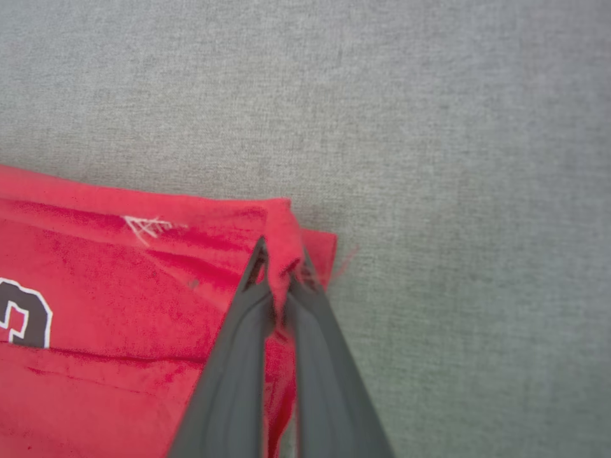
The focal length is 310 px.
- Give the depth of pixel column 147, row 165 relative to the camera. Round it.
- It's 15 cm away.
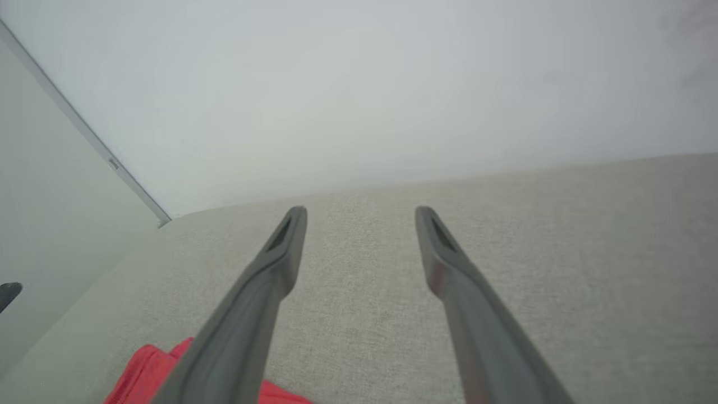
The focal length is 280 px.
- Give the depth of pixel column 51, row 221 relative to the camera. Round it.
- It's 79 cm away.
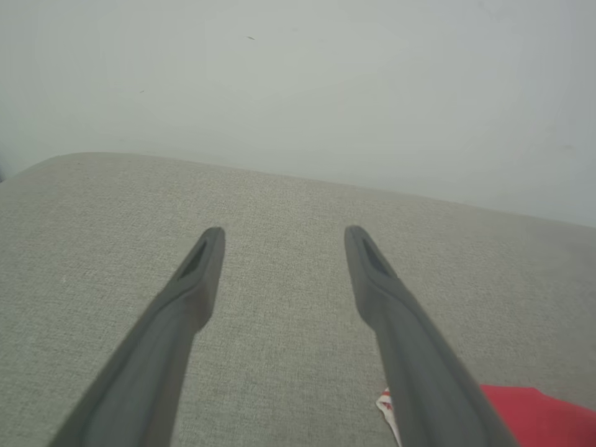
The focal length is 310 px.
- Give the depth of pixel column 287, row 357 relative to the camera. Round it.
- It's 22 cm away.
